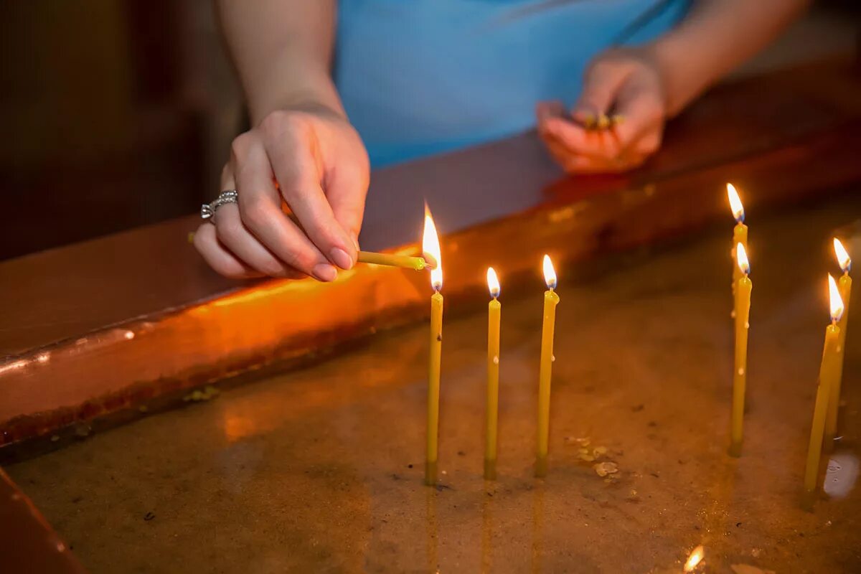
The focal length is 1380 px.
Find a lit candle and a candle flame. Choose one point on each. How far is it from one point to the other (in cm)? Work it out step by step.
Lit candle: at (435, 348), depth: about 75.9 cm
Candle flame: at (432, 249), depth: about 76.5 cm
Offset across the image: about 5.5 cm
Depth offset = 76.5 - 75.9 = 0.6 cm
Total distance = sqrt(offset across the image^2 + depth offset^2) = sqrt(5.5^2 + 0.6^2) = 5.5 cm
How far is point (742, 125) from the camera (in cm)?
112.0
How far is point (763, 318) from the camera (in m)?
0.95
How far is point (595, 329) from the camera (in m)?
0.94
